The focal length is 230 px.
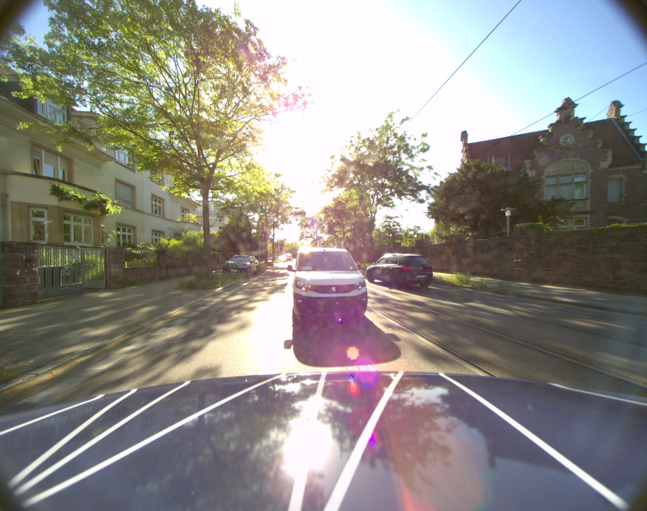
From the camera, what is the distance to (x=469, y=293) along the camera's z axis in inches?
392

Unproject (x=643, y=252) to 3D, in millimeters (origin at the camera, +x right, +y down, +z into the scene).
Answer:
(10115, -190, 7203)

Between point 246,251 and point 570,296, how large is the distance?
34404mm

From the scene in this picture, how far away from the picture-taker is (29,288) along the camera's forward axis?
21.6 feet

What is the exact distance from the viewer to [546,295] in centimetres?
845

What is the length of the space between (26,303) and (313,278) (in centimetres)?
834

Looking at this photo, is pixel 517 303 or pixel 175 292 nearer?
pixel 517 303

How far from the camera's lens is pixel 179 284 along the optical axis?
1249cm

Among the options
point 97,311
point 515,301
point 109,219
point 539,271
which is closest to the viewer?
point 97,311

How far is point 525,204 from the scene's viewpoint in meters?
17.9

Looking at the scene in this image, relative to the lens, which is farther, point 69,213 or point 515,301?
point 69,213

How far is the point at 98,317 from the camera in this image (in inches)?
236

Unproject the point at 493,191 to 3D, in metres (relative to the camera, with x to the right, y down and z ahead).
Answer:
(12.76, -5.04, 17.20)

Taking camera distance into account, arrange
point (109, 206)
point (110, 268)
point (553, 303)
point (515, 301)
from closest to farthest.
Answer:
1. point (553, 303)
2. point (515, 301)
3. point (110, 268)
4. point (109, 206)

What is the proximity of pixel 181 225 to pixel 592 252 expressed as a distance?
99.4 feet

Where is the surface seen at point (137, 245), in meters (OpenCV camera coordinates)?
(-15.03, -0.99, 18.23)

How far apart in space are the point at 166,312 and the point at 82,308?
2.52 m

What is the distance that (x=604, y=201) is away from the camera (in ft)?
76.3

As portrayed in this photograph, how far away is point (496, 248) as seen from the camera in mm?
12472

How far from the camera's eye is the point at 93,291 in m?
9.67

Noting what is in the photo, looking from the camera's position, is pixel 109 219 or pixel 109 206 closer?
pixel 109 206

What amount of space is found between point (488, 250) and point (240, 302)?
13460mm

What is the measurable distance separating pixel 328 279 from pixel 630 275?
399 inches
